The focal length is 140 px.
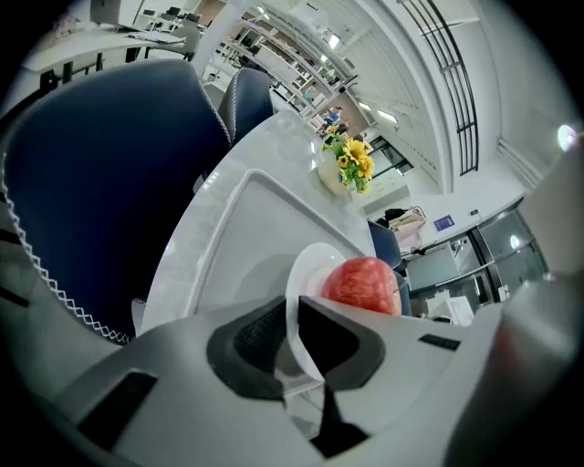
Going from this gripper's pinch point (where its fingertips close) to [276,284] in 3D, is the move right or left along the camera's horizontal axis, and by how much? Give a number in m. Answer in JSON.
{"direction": "left", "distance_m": 0.026}

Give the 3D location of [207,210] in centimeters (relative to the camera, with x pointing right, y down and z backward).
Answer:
(-9.8, -2.8, -14.3)

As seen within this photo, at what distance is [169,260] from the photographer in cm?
9.9

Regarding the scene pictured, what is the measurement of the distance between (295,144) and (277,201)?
1.067ft

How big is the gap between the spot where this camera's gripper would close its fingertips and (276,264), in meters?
0.069

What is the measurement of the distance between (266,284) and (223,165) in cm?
17.9

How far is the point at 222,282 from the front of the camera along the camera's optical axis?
0.118m

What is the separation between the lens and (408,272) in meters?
2.804

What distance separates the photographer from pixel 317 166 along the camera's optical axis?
469 mm

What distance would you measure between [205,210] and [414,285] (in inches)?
160.93

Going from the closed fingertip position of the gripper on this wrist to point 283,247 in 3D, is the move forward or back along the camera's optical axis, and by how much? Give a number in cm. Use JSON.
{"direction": "forward", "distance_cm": 7.9}

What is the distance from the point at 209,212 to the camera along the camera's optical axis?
14.4cm

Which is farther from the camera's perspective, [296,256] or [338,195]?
[338,195]

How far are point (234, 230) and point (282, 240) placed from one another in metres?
0.070

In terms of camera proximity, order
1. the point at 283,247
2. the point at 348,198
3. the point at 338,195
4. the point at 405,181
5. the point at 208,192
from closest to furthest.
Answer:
the point at 208,192, the point at 283,247, the point at 338,195, the point at 348,198, the point at 405,181

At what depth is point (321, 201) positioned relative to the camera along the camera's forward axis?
37.5 centimetres

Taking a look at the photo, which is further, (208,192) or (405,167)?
(405,167)

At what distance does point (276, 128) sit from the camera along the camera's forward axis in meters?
0.375

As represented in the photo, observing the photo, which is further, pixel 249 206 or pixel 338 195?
pixel 338 195

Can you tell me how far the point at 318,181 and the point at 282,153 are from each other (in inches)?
5.87

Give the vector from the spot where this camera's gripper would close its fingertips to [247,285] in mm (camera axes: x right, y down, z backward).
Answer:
(-54, -1, -25)

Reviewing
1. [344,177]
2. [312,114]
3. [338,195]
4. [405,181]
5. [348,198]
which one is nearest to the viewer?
[344,177]

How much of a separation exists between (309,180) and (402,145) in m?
6.130

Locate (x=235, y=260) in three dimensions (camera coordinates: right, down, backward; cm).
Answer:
(-5.8, 2.7, -13.6)

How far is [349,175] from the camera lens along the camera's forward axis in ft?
1.195

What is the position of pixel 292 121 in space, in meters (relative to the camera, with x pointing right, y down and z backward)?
(0.001, -0.511, -0.520)

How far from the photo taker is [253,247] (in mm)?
156
